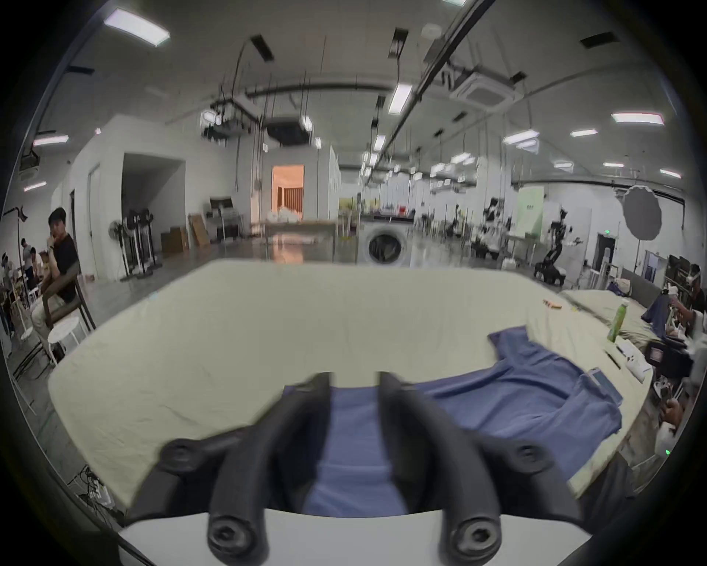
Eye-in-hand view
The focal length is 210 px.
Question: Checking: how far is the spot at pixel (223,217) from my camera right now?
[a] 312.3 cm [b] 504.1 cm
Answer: b

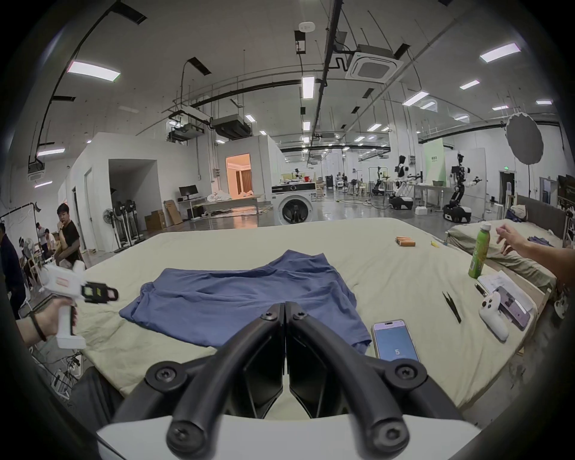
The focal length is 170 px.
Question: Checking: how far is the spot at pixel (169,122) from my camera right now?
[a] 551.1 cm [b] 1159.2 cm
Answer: a

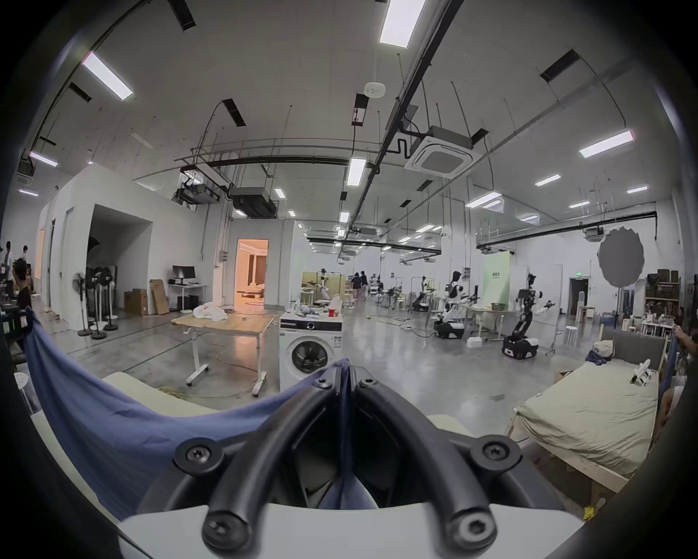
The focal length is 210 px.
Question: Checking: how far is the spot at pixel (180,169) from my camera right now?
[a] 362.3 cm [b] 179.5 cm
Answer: a

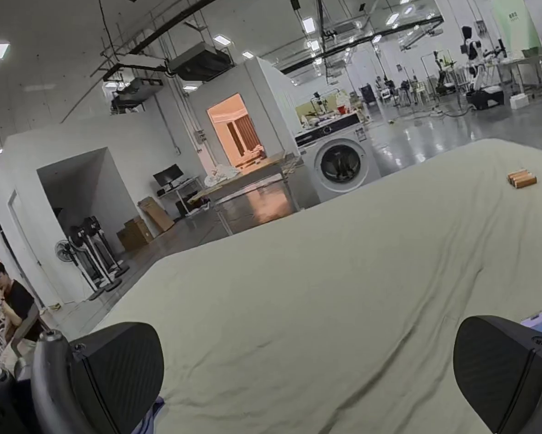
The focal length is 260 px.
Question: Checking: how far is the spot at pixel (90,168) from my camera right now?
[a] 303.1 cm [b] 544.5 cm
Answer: b

